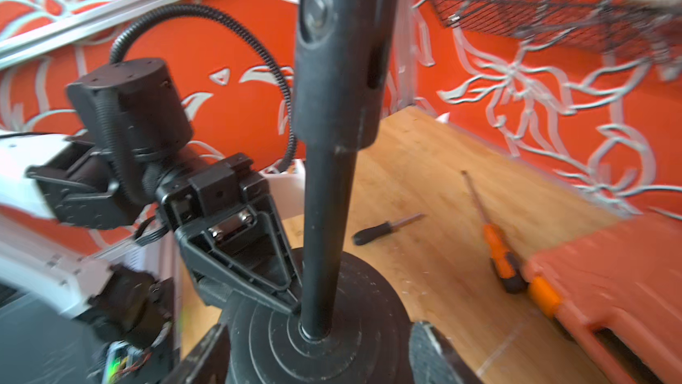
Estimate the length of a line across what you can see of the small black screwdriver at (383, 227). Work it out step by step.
Actual size ≈ 14.0 cm
Edge pixels: (353, 241), (419, 213)
Size in the image = sqrt((419 - 353)^2 + (241 - 213)^2) = 72 px
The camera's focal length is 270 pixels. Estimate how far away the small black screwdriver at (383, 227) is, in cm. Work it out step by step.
Distance = focal length * actual size / size in the image = 270 * 14.0 / 72 = 52.5 cm
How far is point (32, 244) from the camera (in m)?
0.341
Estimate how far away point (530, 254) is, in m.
0.426
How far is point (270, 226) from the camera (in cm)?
19.0
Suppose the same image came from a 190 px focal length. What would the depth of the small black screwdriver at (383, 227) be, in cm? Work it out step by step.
Distance = focal length * actual size / size in the image = 190 * 14.0 / 72 = 36.9 cm
